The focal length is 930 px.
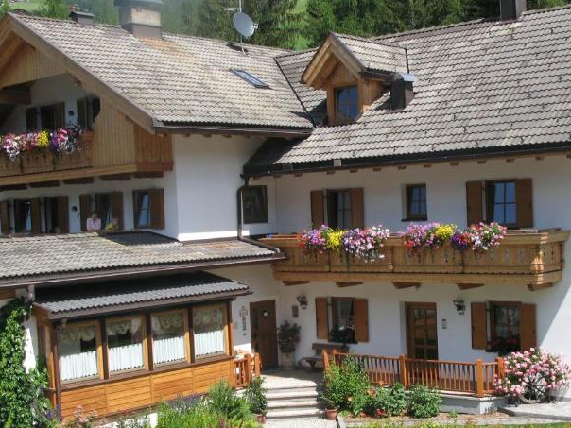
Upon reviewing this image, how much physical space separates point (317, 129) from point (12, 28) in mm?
8590

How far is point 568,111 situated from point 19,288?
12421mm

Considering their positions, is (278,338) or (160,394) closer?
(160,394)

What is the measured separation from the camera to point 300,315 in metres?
25.3

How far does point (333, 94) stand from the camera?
25.9 m

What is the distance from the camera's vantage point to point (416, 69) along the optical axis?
2619cm

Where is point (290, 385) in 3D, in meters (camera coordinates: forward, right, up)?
(23.04, 0.13, -4.25)

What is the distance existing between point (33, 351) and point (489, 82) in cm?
1284

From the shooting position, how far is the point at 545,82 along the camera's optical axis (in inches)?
879

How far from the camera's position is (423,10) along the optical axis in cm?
4884

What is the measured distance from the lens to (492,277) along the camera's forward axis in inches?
807

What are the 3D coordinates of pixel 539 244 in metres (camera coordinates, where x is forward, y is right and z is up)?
(19.77, 5.45, -0.65)

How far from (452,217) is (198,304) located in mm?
6470

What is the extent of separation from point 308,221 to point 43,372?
9039 millimetres

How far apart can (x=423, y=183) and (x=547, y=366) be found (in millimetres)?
5488

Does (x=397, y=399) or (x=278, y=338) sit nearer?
(x=397, y=399)

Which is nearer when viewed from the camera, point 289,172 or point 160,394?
point 160,394

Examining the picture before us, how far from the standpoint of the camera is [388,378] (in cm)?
2263

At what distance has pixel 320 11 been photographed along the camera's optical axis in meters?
56.2

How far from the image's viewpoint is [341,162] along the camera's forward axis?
23.5m

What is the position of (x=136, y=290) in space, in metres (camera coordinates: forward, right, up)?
(20.56, -3.27, -1.69)
